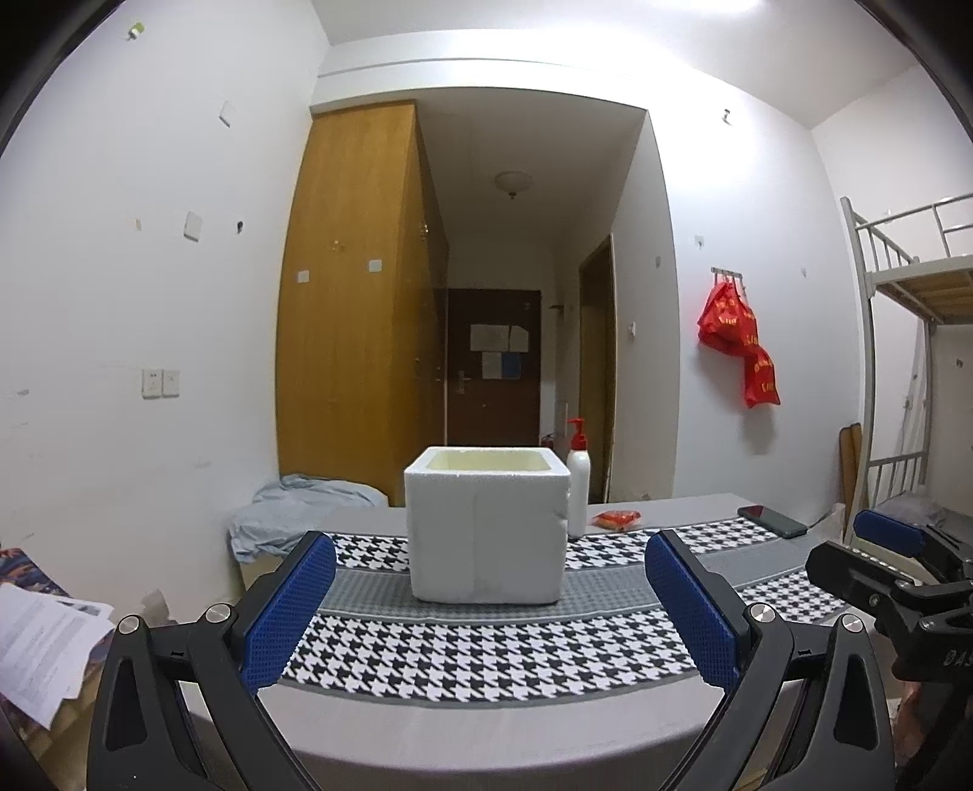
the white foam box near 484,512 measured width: 17.4cm.
